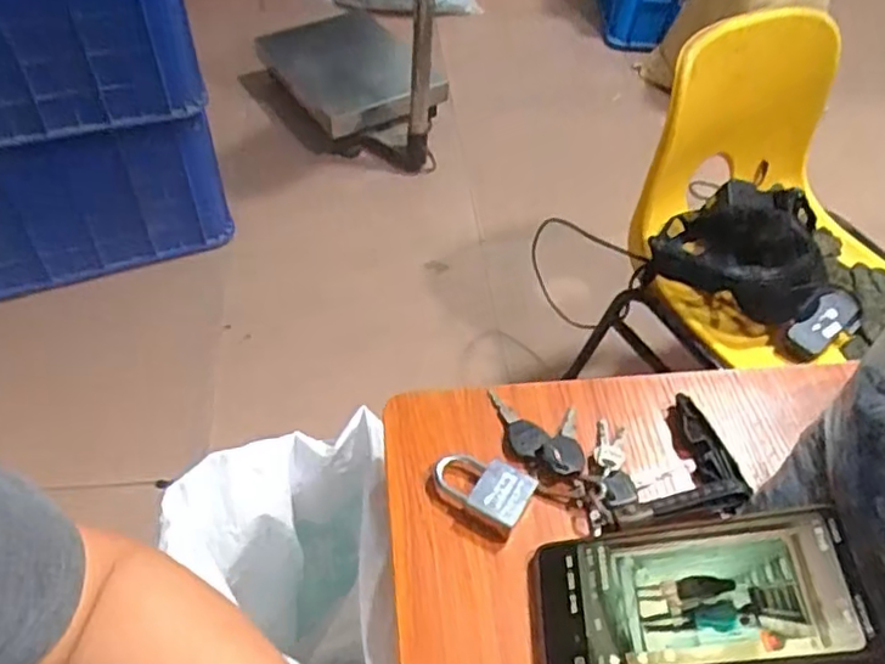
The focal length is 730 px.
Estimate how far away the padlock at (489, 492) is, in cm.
45.7
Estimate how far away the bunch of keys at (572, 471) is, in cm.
48.1
